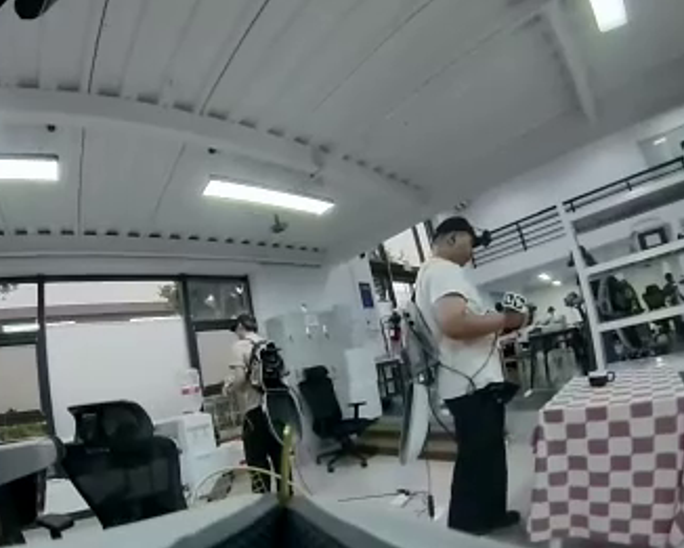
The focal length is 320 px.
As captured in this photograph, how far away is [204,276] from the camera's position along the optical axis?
4.191m

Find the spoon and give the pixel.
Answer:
(286,471)

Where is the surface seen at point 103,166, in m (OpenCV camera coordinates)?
(-1.886, -0.979, 2.165)

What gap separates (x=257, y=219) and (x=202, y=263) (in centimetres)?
103.5

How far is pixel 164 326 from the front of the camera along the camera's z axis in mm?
3592

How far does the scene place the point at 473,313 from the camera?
1453mm

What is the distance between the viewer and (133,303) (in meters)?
3.428

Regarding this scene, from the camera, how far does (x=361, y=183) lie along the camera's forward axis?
3.212m

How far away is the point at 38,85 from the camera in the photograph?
4.234 ft

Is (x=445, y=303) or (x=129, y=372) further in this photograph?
(x=129, y=372)

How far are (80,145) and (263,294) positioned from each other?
304.9cm

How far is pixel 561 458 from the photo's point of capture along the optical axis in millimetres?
1116

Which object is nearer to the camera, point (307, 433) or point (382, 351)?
point (307, 433)

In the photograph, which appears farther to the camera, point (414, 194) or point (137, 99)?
point (414, 194)

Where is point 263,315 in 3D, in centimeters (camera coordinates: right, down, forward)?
(-110.4, 57.8, 436.6)

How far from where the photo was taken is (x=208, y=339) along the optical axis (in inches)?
154.58

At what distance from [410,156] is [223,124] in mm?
1859

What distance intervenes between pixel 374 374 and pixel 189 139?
375.1cm
